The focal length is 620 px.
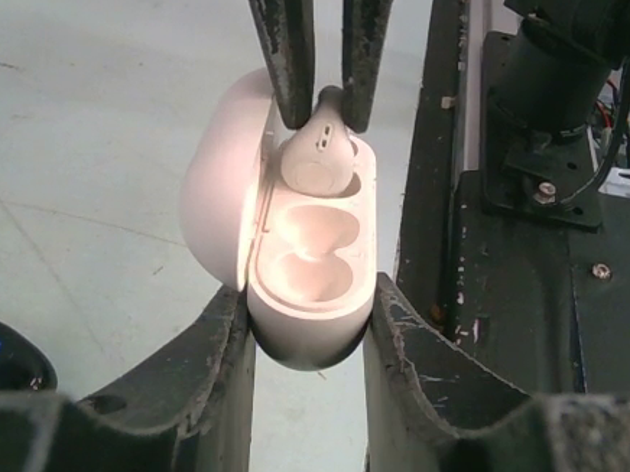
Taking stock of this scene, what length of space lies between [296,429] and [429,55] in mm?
329

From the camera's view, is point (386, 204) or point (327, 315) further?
point (386, 204)

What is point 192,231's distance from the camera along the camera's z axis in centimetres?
11.0

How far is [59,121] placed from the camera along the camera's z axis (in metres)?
0.370

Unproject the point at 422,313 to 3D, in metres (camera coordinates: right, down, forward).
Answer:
(0.055, 0.040, 0.320)

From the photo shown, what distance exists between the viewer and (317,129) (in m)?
0.130

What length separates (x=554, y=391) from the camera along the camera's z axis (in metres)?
0.286

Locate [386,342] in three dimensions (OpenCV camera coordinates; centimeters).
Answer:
(1.2, 1.7, 10.1)

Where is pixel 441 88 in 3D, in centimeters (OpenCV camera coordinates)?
(9.4, -11.0, 45.6)

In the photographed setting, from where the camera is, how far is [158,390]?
80mm

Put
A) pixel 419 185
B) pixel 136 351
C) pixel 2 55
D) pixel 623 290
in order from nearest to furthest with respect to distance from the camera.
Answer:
pixel 136 351
pixel 623 290
pixel 419 185
pixel 2 55

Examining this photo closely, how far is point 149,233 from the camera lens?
32.3 cm

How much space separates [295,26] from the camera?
0.362 ft

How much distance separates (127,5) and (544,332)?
0.375 meters

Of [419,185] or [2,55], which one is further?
[2,55]

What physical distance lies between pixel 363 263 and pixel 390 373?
3.2 cm

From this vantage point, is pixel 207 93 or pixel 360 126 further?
pixel 207 93

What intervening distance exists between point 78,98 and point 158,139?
0.062 m

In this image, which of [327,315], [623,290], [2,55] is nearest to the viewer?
[327,315]

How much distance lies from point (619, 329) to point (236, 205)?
0.875 feet

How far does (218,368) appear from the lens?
8.9 centimetres

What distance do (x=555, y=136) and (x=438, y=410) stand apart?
0.355 metres

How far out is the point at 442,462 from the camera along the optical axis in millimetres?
53
